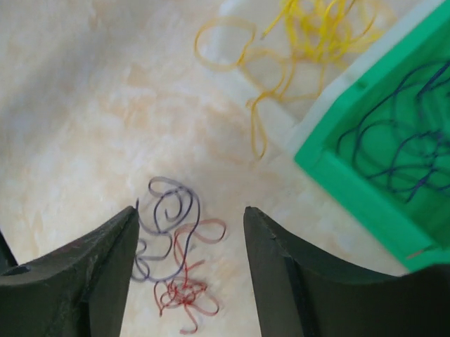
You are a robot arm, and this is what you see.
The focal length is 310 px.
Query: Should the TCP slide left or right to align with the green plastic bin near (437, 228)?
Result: right
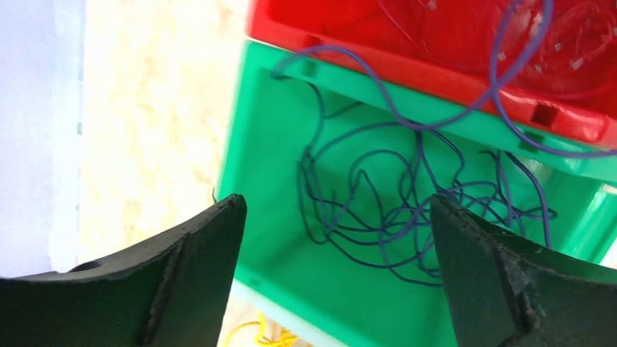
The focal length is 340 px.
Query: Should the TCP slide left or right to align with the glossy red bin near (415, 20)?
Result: right
